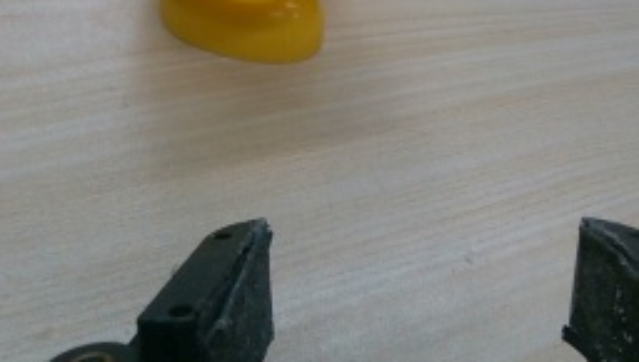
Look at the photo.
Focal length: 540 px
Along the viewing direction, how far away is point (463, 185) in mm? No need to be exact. ~156 millimeters
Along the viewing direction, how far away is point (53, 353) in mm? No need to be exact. ~113 millimeters
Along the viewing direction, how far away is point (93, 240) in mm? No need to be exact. ~129 millimeters
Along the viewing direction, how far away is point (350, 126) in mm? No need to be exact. ~163 millimeters
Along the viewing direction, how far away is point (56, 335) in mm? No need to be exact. ~115 millimeters
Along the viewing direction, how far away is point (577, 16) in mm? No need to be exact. ~221 millimeters
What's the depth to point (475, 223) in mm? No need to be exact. ~148 millimeters
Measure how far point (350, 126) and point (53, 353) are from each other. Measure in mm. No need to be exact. ~95 millimeters
